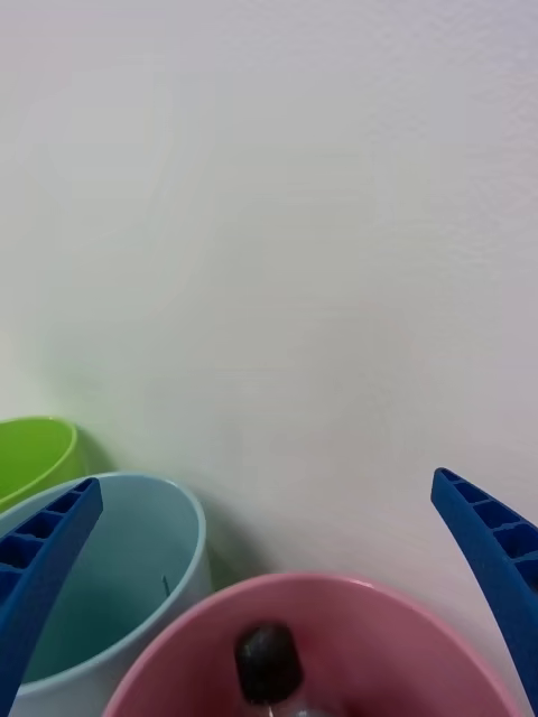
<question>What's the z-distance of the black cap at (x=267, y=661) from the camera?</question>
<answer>about 23.3 cm</answer>
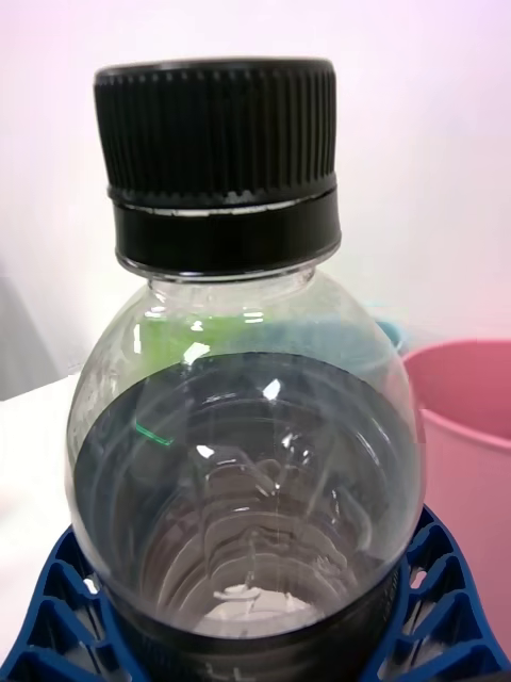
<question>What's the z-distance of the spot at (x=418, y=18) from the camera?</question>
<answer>about 34.2 cm</answer>
